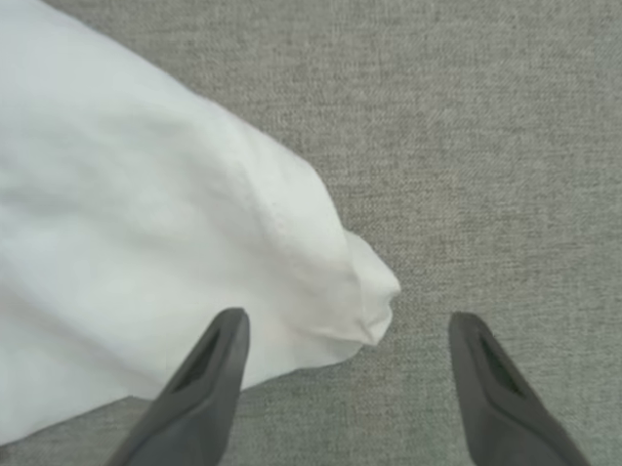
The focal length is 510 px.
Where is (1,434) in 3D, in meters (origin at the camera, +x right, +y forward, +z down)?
(-0.078, 0.123, 0.051)

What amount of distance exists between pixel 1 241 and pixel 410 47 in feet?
0.358

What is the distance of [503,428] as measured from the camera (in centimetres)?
7.4

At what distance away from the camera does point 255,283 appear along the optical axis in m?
0.111

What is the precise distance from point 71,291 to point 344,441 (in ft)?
0.250

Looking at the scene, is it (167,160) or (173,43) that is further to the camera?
(173,43)

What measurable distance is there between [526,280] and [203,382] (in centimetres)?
9.2

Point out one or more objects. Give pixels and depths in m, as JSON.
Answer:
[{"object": "garment", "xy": [83, 218], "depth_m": 0.108}]

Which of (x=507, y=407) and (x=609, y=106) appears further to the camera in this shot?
(x=609, y=106)

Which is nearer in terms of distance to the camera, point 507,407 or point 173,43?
point 507,407

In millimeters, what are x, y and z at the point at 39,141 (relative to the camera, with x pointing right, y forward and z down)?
(-53, 101, -18)

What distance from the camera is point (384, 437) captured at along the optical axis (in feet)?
0.423

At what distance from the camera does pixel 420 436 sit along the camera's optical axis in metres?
0.130

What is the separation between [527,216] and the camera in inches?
5.30

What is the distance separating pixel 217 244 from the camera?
0.108 m

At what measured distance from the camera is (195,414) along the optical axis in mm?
77

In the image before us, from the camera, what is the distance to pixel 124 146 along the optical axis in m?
0.102
